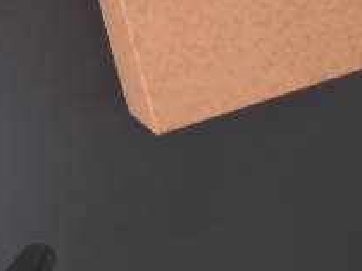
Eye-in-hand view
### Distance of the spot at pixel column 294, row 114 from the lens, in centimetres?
Looks like 24 centimetres.

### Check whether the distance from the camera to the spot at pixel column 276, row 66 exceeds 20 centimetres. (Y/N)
N

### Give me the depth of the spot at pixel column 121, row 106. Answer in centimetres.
Roughly 22 centimetres from the viewpoint.

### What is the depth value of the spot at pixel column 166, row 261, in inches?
Roughly 9 inches.

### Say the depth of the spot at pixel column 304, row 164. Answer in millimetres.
The depth is 245 millimetres.

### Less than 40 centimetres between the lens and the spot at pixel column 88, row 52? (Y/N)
Y

